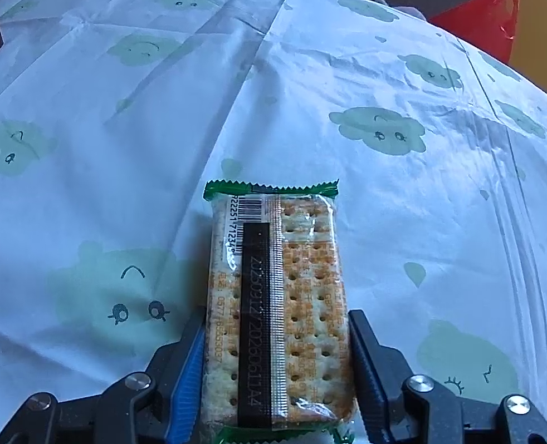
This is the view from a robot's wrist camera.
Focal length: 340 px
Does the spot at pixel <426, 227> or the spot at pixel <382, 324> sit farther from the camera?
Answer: The spot at pixel <426, 227> is more distant.
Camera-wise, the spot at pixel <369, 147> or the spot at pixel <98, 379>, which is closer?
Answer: The spot at pixel <98, 379> is the nearer one.
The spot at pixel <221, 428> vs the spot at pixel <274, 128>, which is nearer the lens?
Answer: the spot at pixel <221, 428>
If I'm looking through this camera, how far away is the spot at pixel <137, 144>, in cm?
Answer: It's 16.5 centimeters away.
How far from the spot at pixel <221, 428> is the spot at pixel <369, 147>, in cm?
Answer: Roughly 16.3 centimeters.
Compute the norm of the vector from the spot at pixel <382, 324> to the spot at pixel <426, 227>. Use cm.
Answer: Straight line: 6.2 centimeters.
